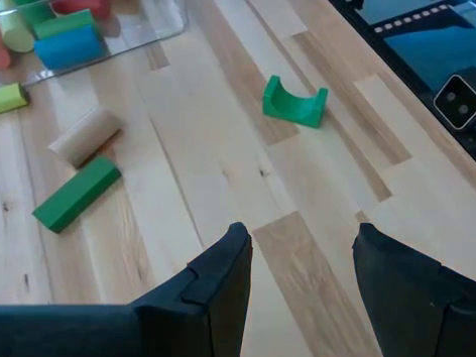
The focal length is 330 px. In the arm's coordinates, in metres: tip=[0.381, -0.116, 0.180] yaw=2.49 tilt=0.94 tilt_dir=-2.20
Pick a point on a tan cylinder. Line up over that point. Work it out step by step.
Tan cylinder: at (77, 145)
Going straight down, the gripper lands at: (291, 331)
Error right in the image ≈ -0.190 m
Error up in the image ≈ 0.147 m
Image right, in the arm's axes = (cos(yaw), sin(yaw)) = (cos(2.49), sin(2.49)) = (-0.795, 0.606)
Image up, in the arm's axes = (-sin(yaw), cos(yaw)) = (-0.606, -0.795)
Move = error right × image right + error up × image up = -0.190 × (-0.795, 0.606) + 0.147 × (-0.606, -0.795) = (0.062, -0.232) m
Goal = tip + move = (0.381, -0.116) + (0.062, -0.232) = (0.443, -0.348) m
Length of the move = √(0.062² + (-0.232)²) = 0.240 m
Lined up already (within 0.02 m)? 0.240 ≥ 0.02, so no
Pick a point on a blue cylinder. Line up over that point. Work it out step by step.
Blue cylinder: at (72, 48)
Going straight down, the gripper lands at: (291, 331)
Error right in the image ≈ -0.229 m
Error up in the image ≈ 0.269 m
Image right, in the arm's axes = (cos(yaw), sin(yaw)) = (cos(2.49), sin(2.49)) = (-0.795, 0.606)
Image up, in the arm's axes = (-sin(yaw), cos(yaw)) = (-0.606, -0.795)
Move = error right × image right + error up × image up = -0.229 × (-0.795, 0.606) + 0.269 × (-0.606, -0.795) = (0.019, -0.353) m
Goal = tip + move = (0.381, -0.116) + (0.019, -0.353) = (0.400, -0.469) m
Length of the move = √(0.019² + (-0.353)²) = 0.354 m
Lined up already (within 0.02 m)? 0.354 ≥ 0.02, so no
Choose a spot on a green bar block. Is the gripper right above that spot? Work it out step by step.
Green bar block: at (79, 193)
Going straight down, the gripper lands at: (291, 331)
Error right in the image ≈ -0.181 m
Error up in the image ≈ 0.104 m
Image right, in the arm's axes = (cos(yaw), sin(yaw)) = (cos(2.49), sin(2.49)) = (-0.795, 0.606)
Image up, in the arm's axes = (-sin(yaw), cos(yaw)) = (-0.606, -0.795)
Move = error right × image right + error up × image up = -0.181 × (-0.795, 0.606) + 0.104 × (-0.606, -0.795) = (0.081, -0.192) m
Goal = tip + move = (0.381, -0.116) + (0.081, -0.192) = (0.462, -0.308) m
Length of the move = √(0.081² + (-0.192)²) = 0.208 m
Lined up (within 0.02 m)? 0.208 ≥ 0.02, so no
